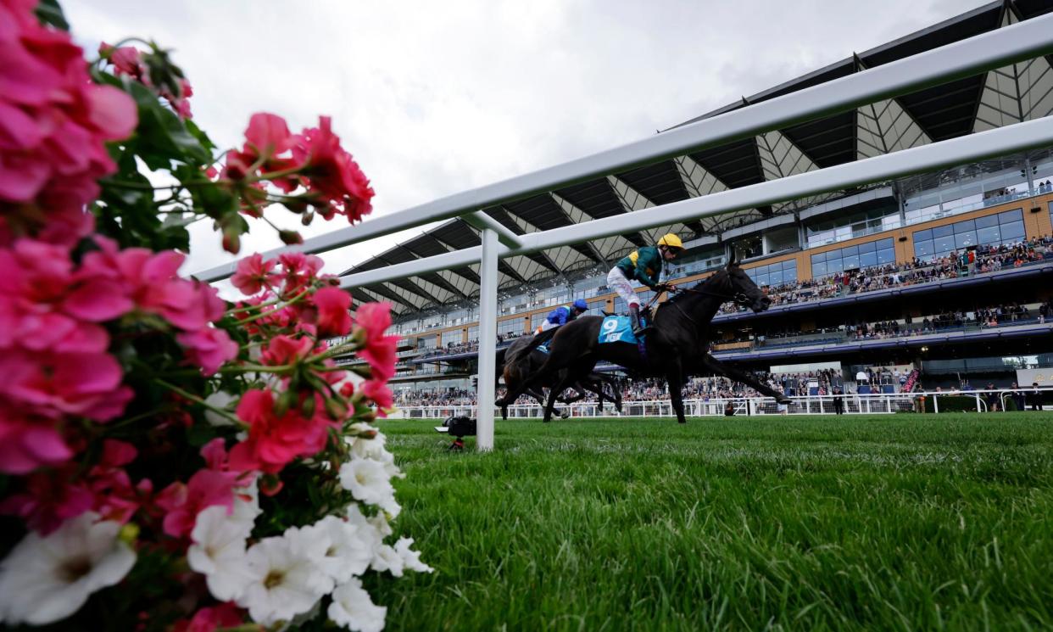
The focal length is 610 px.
Prompt: Could you tell me how long the white rail post near (487, 340) is in the real world?
A: 8.0ft B: 3.7ft C: 17.6ft D: 1.7ft
Response: B

